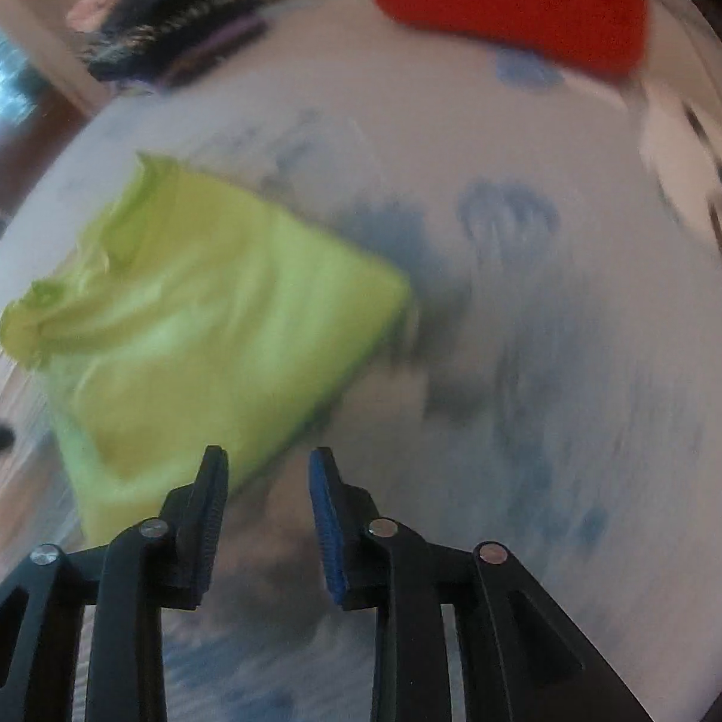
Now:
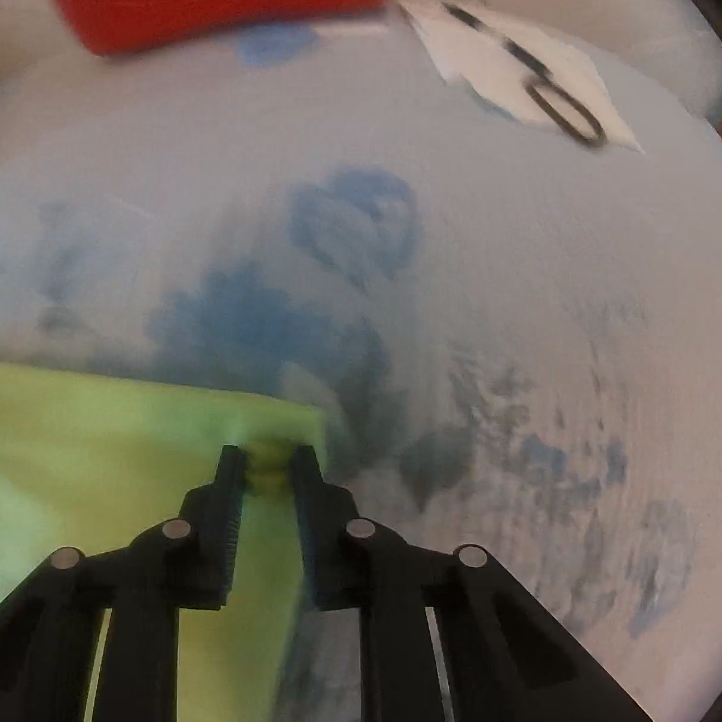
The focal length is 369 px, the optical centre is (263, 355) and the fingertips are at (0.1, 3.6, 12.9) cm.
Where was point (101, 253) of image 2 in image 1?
[326, 155]
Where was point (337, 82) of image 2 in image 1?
[555, 124]
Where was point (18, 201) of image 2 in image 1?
[284, 95]
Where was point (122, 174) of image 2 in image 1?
[367, 112]
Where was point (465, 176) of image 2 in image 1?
[607, 235]
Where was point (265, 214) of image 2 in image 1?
[448, 184]
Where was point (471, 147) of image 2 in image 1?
[626, 219]
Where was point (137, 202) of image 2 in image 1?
[367, 136]
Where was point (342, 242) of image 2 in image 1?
[487, 229]
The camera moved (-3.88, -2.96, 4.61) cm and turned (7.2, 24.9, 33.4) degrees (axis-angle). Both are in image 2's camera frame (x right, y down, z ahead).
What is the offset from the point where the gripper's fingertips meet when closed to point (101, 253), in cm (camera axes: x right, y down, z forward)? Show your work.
Match in image 1: (326, 155)
Lens distortion: too large to triangulate
Depth ≈ 16.8 cm
Right of the camera ≈ -8.2 cm
Down from the camera ≈ -5.1 cm
From the fingertips = (right, down, depth) − fingertips = (-8.2, -5.1, 16.8) − (0.1, 3.6, 12.9) = (-8.3, -8.7, 3.9) cm
Between the fingers? no
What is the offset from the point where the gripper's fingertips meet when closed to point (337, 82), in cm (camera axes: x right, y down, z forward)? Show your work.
Match in image 1: (555, 124)
Lens distortion: too large to triangulate
Depth ≈ 17.0 cm
Right of the camera ≈ 4.4 cm
Down from the camera ≈ -16.1 cm
From the fingertips = (right, down, depth) − fingertips = (4.4, -16.1, 17.0) − (0.1, 3.6, 12.9) = (4.3, -19.7, 4.1) cm
Between the fingers? no
